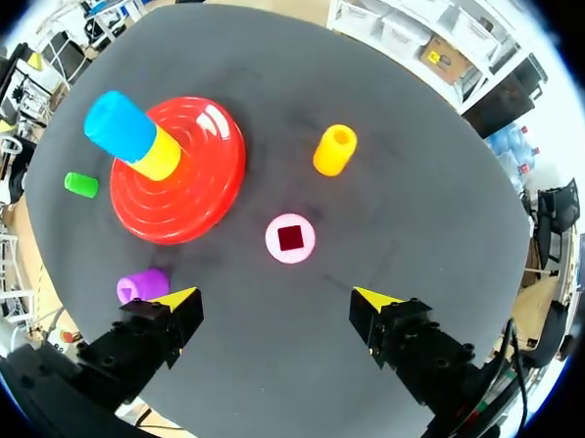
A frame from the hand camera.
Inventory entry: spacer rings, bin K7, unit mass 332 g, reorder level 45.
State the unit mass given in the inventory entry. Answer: 332 g
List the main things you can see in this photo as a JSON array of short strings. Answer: ["dark grey table", "red round base", "blue cylinder", "yellow cylinders", "green cylinder", "purple cylinder", "pink round piece with a dark square", "black gripper fingers with yellow tips", "white shelf with bins", "plastic bottles", "black chair"]
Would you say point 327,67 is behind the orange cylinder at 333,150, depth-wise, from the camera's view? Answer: Yep
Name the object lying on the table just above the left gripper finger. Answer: It is a purple cylinder with a hole in its end.
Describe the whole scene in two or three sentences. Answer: A gripper with two black fingers reaches over a dark grey table scattered with small colourful pieces. A red round base holds a stack of cylinders, while other loose pieces lie around it. The background shows a cluttered room with white shelving, bottles and chairs.
